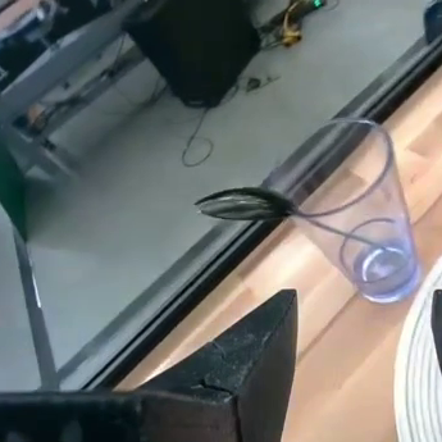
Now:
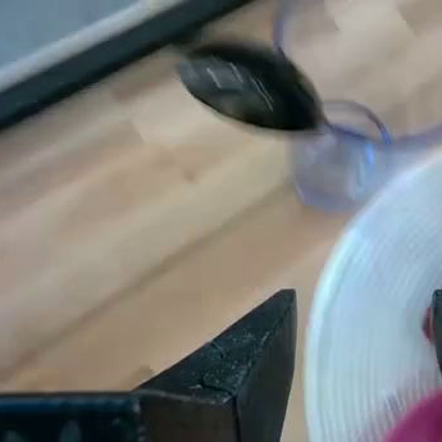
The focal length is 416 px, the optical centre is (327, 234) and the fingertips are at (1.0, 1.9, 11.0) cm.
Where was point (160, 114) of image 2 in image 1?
[266, 276]
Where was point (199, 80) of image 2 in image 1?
[212, 207]
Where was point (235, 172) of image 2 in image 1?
[319, 297]
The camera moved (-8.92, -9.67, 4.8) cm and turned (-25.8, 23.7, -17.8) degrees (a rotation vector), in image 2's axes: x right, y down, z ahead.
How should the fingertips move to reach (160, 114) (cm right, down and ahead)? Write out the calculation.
In image 1: (266, 276)
Lens distortion: small
Corrected for the turn = (266, 276) rotated by (25.8, -23.7, 17.8) degrees = (74, 13)
Parallax in y = 13 - 114 = -101 px
Pixels from centre = 13 - 234 = -221 px
Depth = (focal length * move down - pixels from centre * move ahead) / parallax = (416 * (-9.67) - (-221) * 4.8) / (-101) = (-4022.72 - (-1060.8)) / (-101) = -2961.92 / (-101) = 29.3 cm
Right of the camera = (x - centre x) * depth / focal length = (160 - 327) * 29.3 / 416 = -11.8 cm
Down from the camera = (y - centre y) * depth / focal length = (114 - 234) * 29.3 / 416 = -8.5 cm
From the fingertips = (right, down, depth) - fingertips = (-11.8, -8.5, 29.3) - (1.0, 1.9, 11.0) = (-12.8, -10.4, 18.3) cm
Between the fingers? no
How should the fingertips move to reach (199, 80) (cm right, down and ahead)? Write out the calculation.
In image 1: (212, 207)
Lens distortion: small
Corrected for the turn = (212, 207) rotated by (25.8, -23.7, 17.8) degrees = (-1, -129)
Parallax in y = -129 - 80 = -209 px
Pixels from centre = -129 - 234 = -363 px
Depth = (focal length * move down - pixels from centre * move ahead) / parallax = (416 * (-9.67) - (-363) * 4.8) / (-209) = (-4022.72 - (-1742.4)) / (-209) = -2280.32 / (-209) = 10.9 cm
Right of the camera = (x - centre x) * depth / focal length = (199 - 327) * 10.9 / 416 = -3.4 cm
Down from the camera = (y - centre y) * depth / focal length = (80 - 234) * 10.9 / 416 = -4.0 cm
From the fingertips = (right, down, depth) - fingertips = (-3.4, -4.0, 10.9) - (1.0, 1.9, 11.0) = (-4.4, -5.9, -0.1) cm
Between the fingers? no
